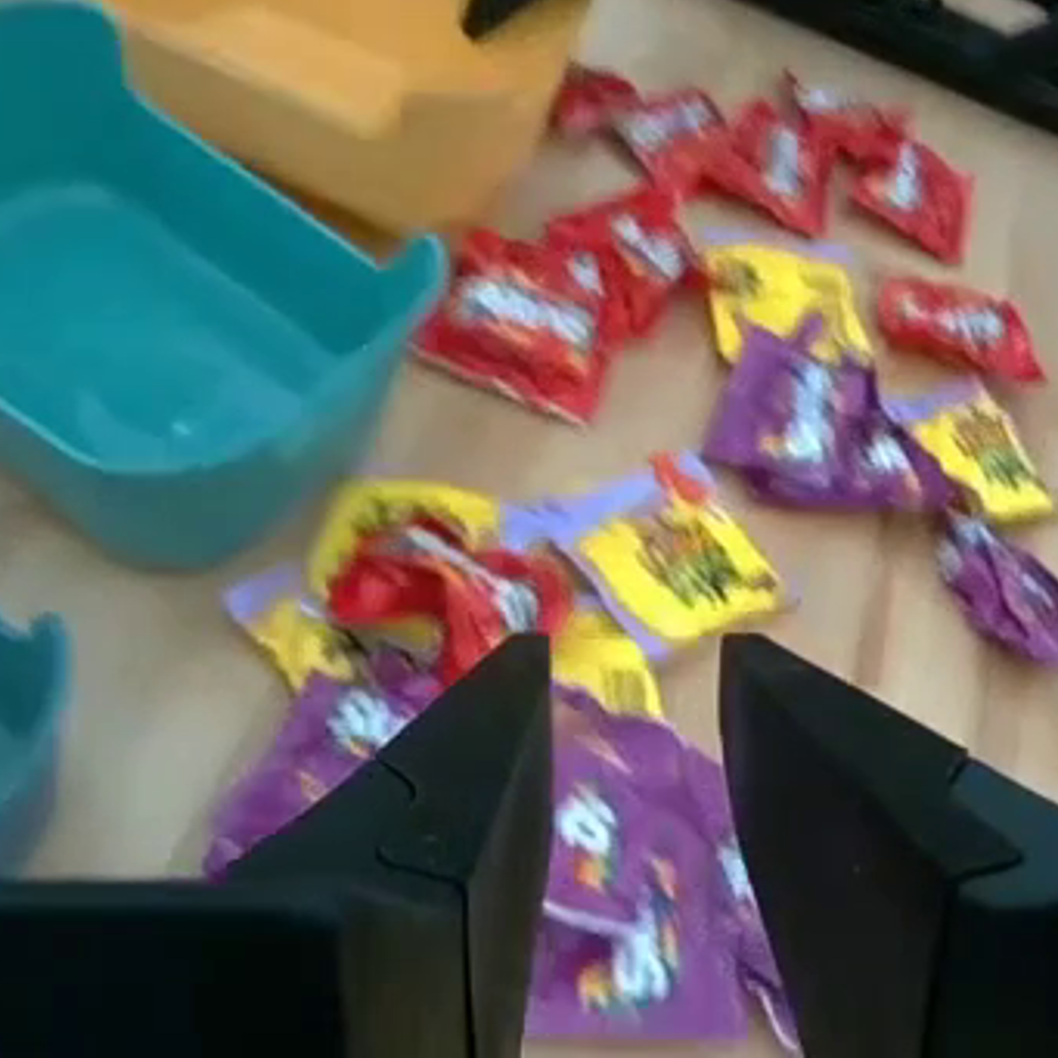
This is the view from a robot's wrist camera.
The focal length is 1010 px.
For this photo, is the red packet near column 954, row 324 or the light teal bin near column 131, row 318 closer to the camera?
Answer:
The light teal bin
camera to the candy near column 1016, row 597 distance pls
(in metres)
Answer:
About 0.40 m
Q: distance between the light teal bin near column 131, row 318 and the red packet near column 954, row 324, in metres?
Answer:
About 0.37 m
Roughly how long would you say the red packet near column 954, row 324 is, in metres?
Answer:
About 0.08 m
